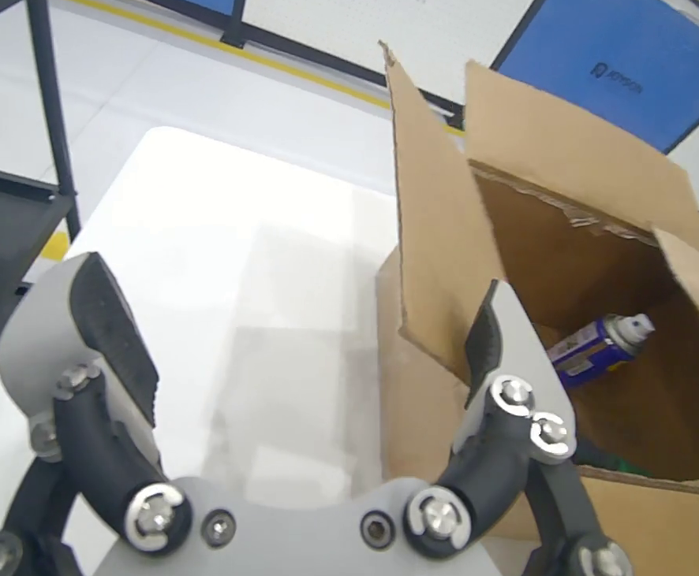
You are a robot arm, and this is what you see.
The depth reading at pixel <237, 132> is 5 ft.
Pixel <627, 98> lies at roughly 8 ft from the camera.
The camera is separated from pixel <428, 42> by 7 ft.
